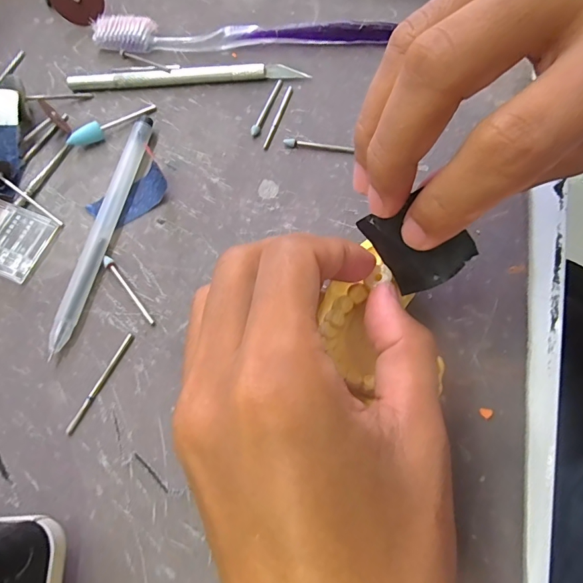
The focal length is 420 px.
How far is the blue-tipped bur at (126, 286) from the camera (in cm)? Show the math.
Edge pixels: (103, 257), (155, 323)
Actual size parallel to the image plane ≈ 3.8 cm
Size in the image = √((155 - 103)² + (323 - 257)²) = 84 px
Depth = focal length · actual size / size in the image = 420 · 3.8 / 84 = 19.0 cm
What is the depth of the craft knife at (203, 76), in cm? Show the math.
Edge pixels: (67, 82), (297, 70)
Actual size parallel to the image plane ≈ 13.3 cm
Size in the image = √((297 - 67)² + (82 - 70)²) = 230 px
Depth = focal length · actual size / size in the image = 420 · 13.3 / 230 = 24.3 cm
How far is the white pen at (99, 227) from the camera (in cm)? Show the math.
Edge pixels: (148, 116), (50, 358)
Actual size parallel to the image plane ≈ 12.7 cm
Size in the image = √((148 - 50)² + (358 - 116)²) = 261 px
Depth = focal length · actual size / size in the image = 420 · 12.7 / 261 = 20.4 cm
